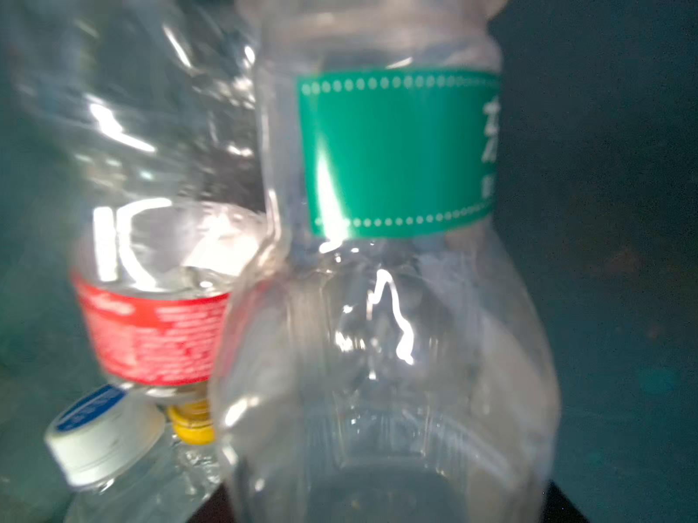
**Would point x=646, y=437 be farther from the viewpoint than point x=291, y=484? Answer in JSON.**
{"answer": true}

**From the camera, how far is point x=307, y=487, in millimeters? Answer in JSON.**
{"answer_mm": 71}

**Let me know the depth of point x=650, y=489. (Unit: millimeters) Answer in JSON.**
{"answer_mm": 165}

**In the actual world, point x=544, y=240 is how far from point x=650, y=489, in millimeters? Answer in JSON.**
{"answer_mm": 165}

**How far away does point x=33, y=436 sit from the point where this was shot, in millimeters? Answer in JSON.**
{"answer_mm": 195}

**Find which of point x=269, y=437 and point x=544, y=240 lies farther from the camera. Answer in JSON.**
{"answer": "point x=544, y=240"}

